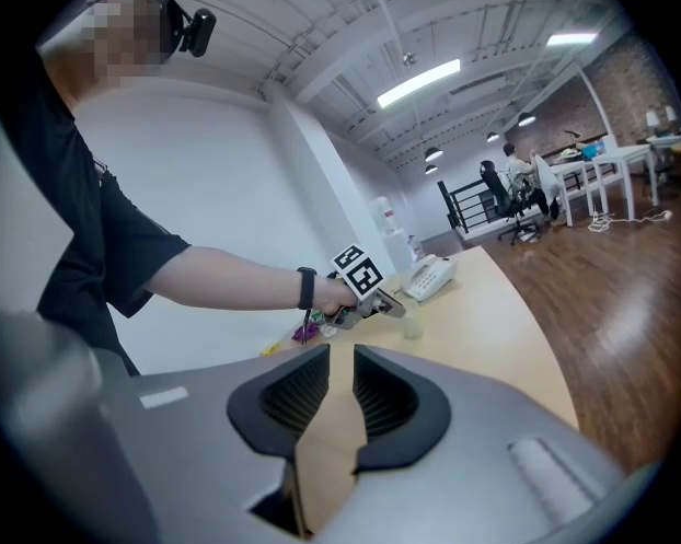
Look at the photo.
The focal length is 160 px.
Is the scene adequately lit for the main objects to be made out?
Yes, the scene is brightly lit and the main objects can be made out clearly.

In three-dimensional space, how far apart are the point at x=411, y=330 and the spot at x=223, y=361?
77.8 centimetres

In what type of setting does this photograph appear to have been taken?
An open, office-like indoor space

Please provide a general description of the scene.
A person in a dark short-sleeved top reaches over a pale table with a hand-held device bearing black-and-white square markers, close to a white telephone. The dark jaws of a gripper are visible in the foreground. In the background, another person sits near white desks on a dark wooden floor.

